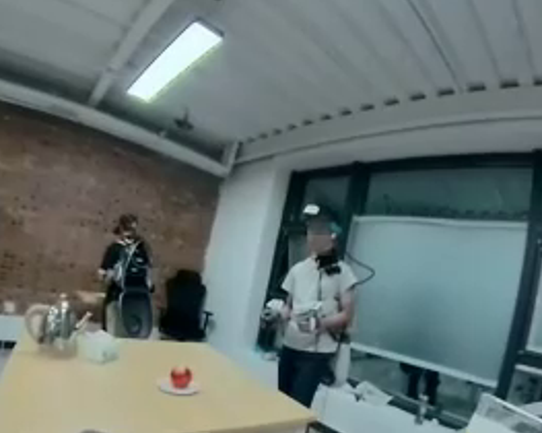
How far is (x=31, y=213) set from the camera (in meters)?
2.976

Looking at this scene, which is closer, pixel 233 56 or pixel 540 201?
pixel 540 201

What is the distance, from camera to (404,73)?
7.236ft

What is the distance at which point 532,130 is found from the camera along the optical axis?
5.848 feet

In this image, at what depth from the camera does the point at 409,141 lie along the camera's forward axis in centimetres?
254.0

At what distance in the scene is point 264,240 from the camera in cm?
358.8

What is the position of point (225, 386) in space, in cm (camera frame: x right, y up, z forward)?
(-18.9, -64.4, 107.9)

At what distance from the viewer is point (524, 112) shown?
1.768m

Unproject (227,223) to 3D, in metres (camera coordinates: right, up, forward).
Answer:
(-0.560, -0.084, 4.112)

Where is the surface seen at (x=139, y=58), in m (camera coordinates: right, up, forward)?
(-1.158, 1.435, 2.718)

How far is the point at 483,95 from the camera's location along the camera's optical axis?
2.019 metres

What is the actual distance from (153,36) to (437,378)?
3.492 m

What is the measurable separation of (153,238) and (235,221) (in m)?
1.043

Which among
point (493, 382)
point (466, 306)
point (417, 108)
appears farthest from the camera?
point (417, 108)

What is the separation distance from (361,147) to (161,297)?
291.3cm

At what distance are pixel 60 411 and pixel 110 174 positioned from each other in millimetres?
3348

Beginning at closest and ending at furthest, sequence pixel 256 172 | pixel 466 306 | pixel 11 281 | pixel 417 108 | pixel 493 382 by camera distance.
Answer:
pixel 493 382, pixel 466 306, pixel 417 108, pixel 11 281, pixel 256 172

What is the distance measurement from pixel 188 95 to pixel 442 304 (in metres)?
3.106

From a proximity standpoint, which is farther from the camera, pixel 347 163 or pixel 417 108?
pixel 347 163

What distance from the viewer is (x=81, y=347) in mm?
1122

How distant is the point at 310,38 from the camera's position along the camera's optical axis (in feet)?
7.076

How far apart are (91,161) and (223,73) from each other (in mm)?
1800

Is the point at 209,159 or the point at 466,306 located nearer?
the point at 466,306
